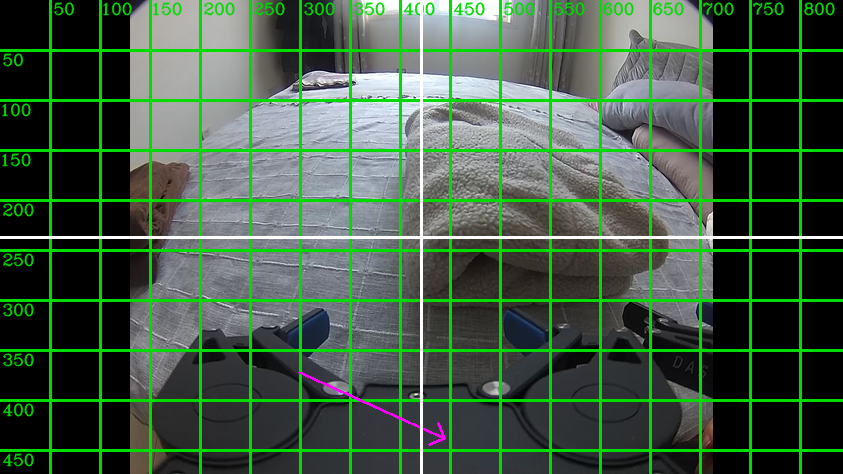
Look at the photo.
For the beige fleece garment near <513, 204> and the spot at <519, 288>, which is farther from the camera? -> The spot at <519, 288>.
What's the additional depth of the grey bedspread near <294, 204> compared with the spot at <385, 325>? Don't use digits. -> Thirteen centimetres.
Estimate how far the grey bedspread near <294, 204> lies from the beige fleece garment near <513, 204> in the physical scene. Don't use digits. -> Thirty-two centimetres.
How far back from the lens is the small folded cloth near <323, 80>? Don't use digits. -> One hundred nine centimetres.
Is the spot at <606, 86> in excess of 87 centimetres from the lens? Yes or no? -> Yes.
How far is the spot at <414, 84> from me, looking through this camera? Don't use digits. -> One hundred seven centimetres.
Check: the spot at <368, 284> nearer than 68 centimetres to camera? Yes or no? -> Yes.
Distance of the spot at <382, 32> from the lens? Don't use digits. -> One hundred eighty-nine centimetres.
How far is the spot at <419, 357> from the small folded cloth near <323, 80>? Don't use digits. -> One hundred thirty-three centimetres.
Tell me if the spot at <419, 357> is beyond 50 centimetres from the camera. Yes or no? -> No.
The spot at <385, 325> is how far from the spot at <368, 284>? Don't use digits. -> Five centimetres.
